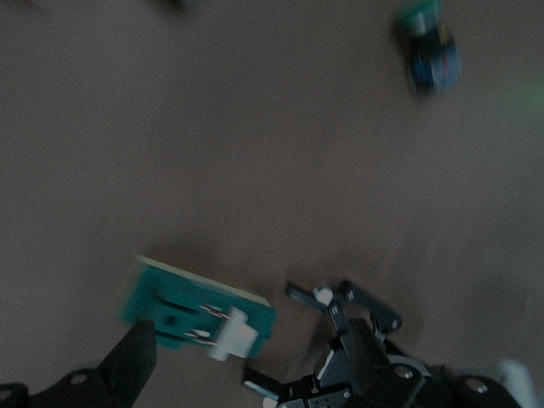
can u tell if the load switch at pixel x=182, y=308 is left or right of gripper left
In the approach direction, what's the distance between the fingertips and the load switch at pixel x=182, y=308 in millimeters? 64 mm
